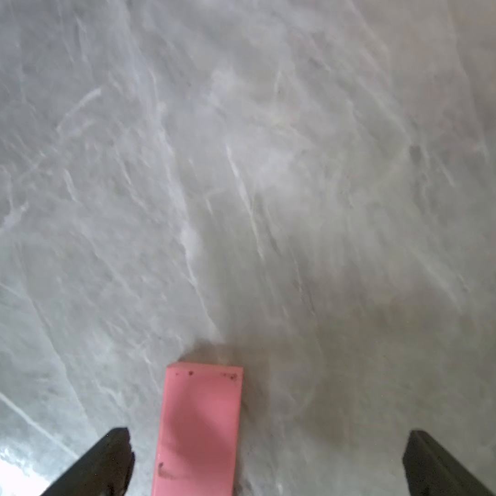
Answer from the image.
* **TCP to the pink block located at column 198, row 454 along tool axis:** 0.9 cm
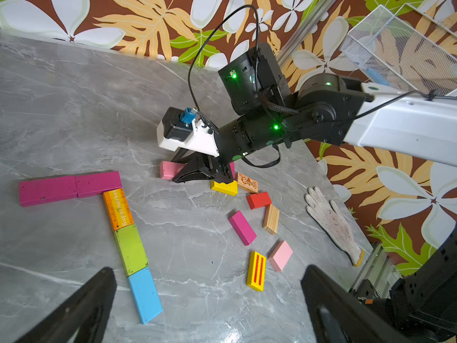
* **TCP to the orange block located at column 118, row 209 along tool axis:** 17.2 cm
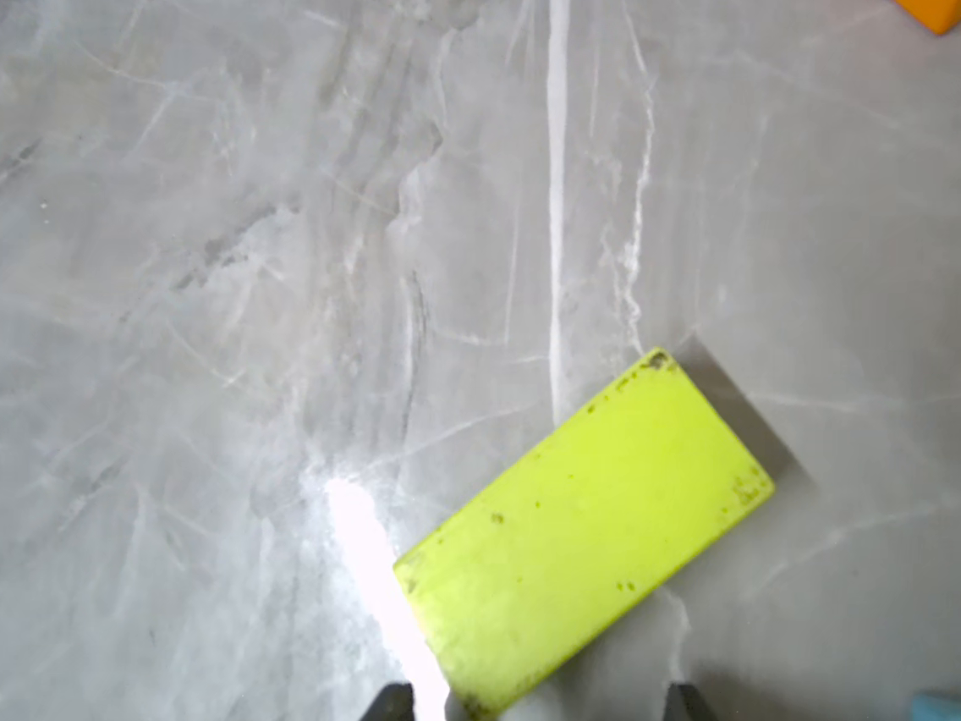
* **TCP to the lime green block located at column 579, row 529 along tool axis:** 1.3 cm
